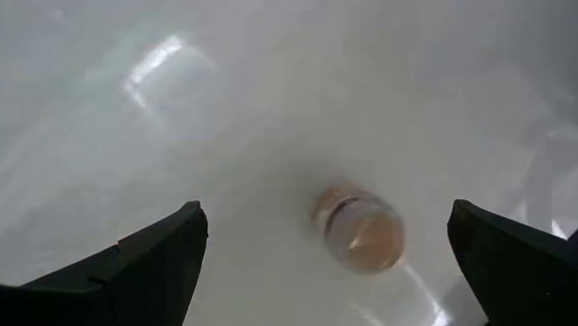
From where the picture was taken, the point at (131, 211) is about 193 millimeters away.
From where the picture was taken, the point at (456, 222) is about 98 millimeters away.
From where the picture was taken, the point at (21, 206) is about 182 millimeters away.
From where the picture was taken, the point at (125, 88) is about 184 millimeters away.
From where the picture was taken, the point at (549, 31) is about 225 millimeters away.
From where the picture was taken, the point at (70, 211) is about 187 millimeters away.
